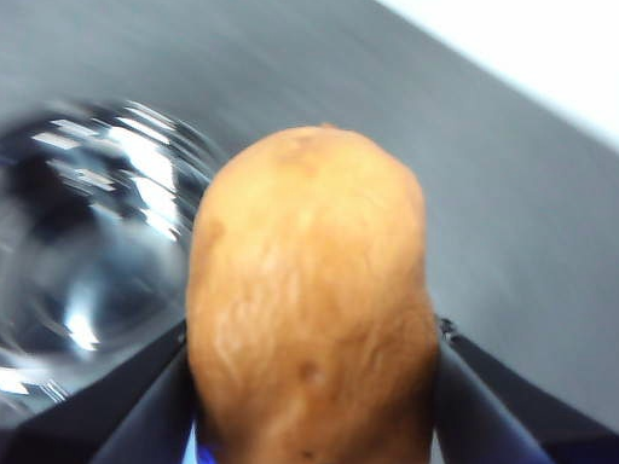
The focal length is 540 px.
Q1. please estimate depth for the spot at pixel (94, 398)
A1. 8.9 centimetres, roughly.

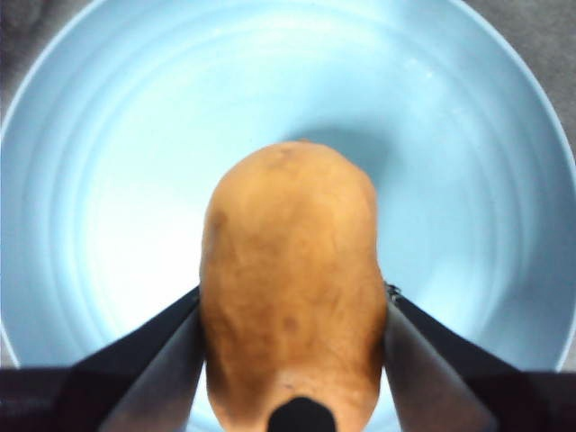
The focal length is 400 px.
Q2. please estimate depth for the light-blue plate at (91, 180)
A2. 15.5 centimetres, roughly.

